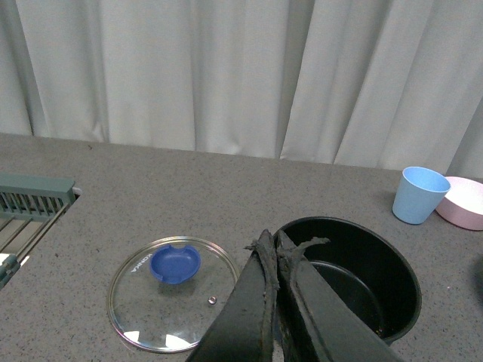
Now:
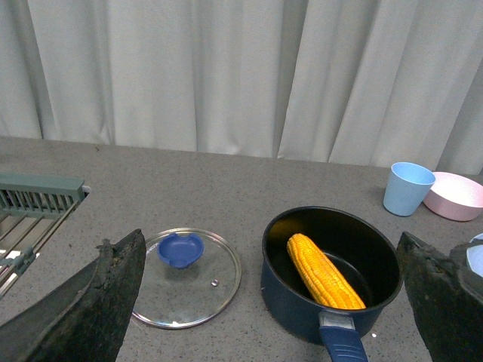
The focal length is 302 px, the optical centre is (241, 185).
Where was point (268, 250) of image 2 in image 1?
hidden
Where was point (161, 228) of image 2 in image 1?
[155, 235]
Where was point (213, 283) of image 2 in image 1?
[211, 301]
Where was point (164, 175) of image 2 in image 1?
[160, 176]
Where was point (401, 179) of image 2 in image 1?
[413, 186]
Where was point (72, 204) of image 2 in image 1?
[61, 206]
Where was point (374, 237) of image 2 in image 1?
[387, 252]
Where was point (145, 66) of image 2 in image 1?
[140, 60]
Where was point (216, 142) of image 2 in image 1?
[215, 141]
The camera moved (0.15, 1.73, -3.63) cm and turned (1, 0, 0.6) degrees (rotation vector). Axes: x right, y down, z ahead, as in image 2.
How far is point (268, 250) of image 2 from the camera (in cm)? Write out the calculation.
Same point in image 1: hidden, so can't triangulate
Depth by eye ~ 40.7 cm
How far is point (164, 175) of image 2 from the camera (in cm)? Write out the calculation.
Same point in image 1: (160, 176)
Lens distortion: small
Without the rotation = (160, 176) rotated by (-1, 0, -0.6) degrees = (160, 182)
Shift in y = 182 - 175 = 7 px, too small to triangulate
Depth by eye ~ 64.7 cm
